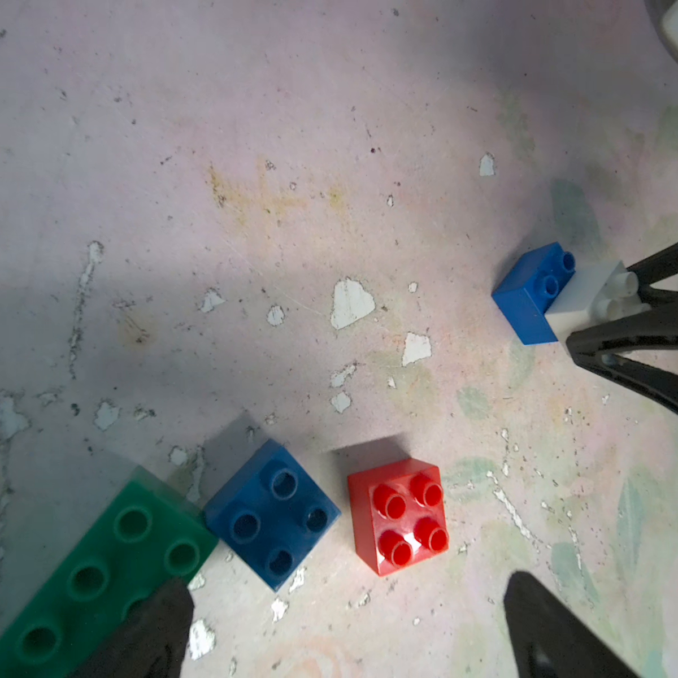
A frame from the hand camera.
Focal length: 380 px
- Work out how far the gripper fingertips are from the blue square studded brick at 270,512. A rough figure will do.
- 35 mm
- Work out how far left or right the green brick at 150,540 is from the claw. A rough figure will do.
- Left: 55 mm
- In this picture, how far from the camera is the green brick at 150,540? A rough figure will do.
- 106 mm
